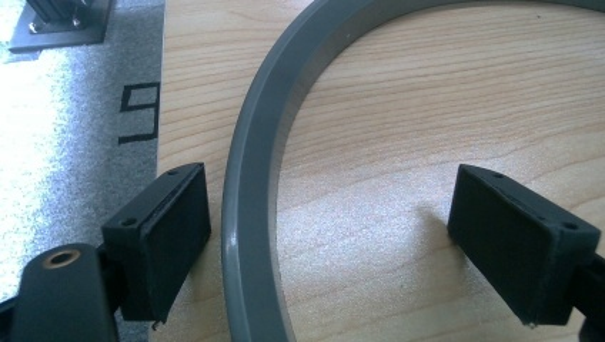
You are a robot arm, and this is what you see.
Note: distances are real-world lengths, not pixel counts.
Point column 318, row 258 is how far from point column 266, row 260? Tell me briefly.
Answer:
roughly 2.7 centimetres
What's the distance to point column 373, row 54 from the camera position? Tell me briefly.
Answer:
Roughly 14.1 centimetres from the viewpoint.
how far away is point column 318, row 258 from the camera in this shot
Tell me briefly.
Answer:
Close to 9.9 centimetres.
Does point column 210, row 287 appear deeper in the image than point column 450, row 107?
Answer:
no
